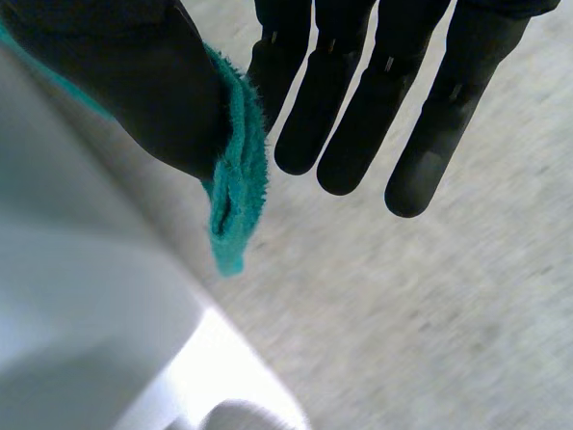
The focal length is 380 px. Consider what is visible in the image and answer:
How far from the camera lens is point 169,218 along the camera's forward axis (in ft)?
1.78

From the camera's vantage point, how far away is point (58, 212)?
379mm

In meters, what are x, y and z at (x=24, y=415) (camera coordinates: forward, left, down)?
(0.217, 0.147, 0.112)

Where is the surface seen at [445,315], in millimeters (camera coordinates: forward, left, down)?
(518, -217, 138)

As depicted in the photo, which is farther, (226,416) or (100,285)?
(100,285)

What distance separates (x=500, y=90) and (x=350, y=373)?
43.7cm

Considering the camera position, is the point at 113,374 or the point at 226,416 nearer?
the point at 226,416

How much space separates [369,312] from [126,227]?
343 millimetres

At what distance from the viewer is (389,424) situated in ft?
1.75

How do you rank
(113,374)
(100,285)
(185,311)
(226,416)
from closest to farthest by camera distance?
(226,416) → (113,374) → (100,285) → (185,311)

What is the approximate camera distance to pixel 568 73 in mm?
488

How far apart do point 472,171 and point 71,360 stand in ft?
1.62

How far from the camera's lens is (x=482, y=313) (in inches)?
20.19

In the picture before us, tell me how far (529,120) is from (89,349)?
56.4 centimetres

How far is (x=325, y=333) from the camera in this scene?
533mm

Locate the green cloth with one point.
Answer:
[238, 190]

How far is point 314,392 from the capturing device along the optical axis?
539 mm

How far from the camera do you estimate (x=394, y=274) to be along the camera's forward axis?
52.1 cm
